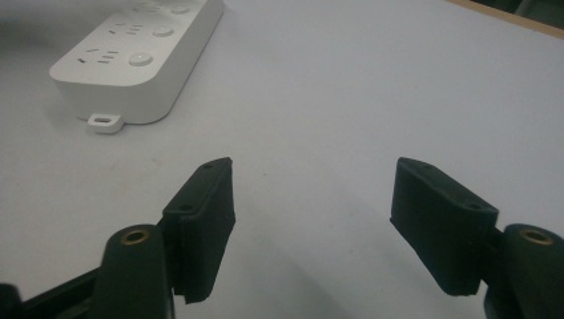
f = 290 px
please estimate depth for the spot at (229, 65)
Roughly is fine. Around 253 mm.
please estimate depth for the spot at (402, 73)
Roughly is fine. Around 260 mm.
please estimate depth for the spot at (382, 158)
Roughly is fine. Around 189 mm.
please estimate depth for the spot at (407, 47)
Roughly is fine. Around 296 mm.
